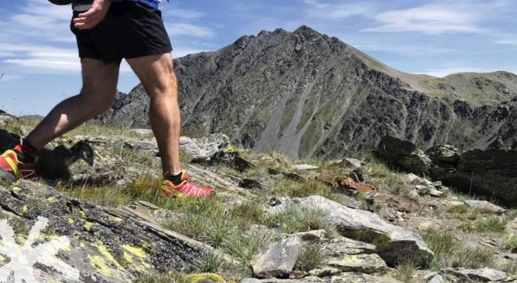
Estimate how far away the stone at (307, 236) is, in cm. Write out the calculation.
Endpoints: (292, 235), (326, 231)
True size ≈ 32.9 cm
Size in pixels = √((326 - 292)² + (235 - 231)²) = 34 px
Focal length ≈ 460 px
Distance from the camera = focal length · true size / size in pixels = 460 · 32.9 / 34 = 445.1 cm
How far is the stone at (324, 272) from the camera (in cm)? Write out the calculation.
Endpoints: (308, 274), (341, 270)
True size ≈ 25.4 cm
Size in pixels = √((341 - 308)² + (274 - 270)²) = 33 px
Distance from the camera = focal length · true size / size in pixels = 460 · 25.4 / 33 = 354.1 cm
